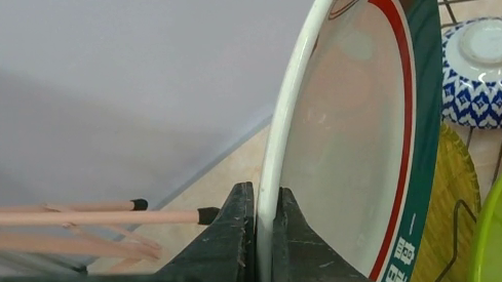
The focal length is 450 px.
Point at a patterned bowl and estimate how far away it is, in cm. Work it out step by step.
Location: (497, 56)
Opposite edges: (496, 17), (496, 127)
Apparent span = 127 - 17 = 110 px
Real span ≈ 9.8 cm
Distance from the camera = focal length * real span / apparent span = 450 * 9.8 / 110 = 40.1 cm
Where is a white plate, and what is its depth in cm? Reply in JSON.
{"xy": [351, 146], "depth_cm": 20.2}
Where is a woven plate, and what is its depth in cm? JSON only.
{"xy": [454, 187], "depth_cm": 34.2}
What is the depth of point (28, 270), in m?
0.683
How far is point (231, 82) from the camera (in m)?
0.617
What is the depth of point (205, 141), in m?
0.669
